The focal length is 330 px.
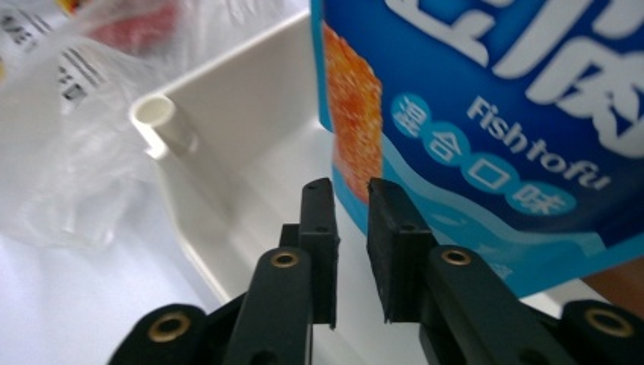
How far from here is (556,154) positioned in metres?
0.082

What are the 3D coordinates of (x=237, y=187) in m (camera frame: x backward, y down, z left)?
(-0.212, 0.003, 0.054)

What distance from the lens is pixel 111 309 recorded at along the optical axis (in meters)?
0.179

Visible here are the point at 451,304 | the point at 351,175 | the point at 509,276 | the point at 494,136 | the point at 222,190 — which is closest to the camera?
the point at 451,304

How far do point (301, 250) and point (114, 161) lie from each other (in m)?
0.170

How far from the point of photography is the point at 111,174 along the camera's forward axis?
0.193 m

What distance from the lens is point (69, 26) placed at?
0.149 metres

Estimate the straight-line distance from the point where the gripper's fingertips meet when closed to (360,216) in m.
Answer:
0.075

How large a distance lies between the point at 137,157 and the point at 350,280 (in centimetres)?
14.5

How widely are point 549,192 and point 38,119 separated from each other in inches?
8.48

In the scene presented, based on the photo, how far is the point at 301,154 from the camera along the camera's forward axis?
227 millimetres

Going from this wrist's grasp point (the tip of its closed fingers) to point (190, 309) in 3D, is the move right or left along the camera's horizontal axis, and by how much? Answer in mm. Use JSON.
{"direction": "left", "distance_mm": 33}

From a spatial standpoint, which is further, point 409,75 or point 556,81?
point 409,75

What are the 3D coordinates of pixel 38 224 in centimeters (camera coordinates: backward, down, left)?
(-16.2, 2.1, 14.0)

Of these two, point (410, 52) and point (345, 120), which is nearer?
point (410, 52)

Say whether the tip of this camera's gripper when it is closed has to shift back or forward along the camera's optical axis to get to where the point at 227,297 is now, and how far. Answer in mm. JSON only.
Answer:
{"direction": "forward", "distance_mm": 42}

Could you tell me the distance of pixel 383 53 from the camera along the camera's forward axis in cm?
11.0

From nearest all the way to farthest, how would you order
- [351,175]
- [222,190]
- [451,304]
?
[451,304] < [351,175] < [222,190]

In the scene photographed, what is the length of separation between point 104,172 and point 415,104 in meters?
0.179

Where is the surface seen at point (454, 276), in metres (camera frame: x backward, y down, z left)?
(-0.064, 0.018, -0.026)

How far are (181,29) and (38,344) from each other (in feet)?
0.596

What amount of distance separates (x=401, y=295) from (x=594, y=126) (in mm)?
58

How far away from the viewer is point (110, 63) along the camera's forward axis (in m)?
0.153

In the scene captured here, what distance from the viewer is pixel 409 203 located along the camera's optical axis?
8.8 centimetres

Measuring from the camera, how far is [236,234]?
19.8 cm

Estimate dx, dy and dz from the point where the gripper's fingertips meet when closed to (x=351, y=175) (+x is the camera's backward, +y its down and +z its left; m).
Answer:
(-0.053, -0.010, -0.006)

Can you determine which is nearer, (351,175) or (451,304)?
(451,304)
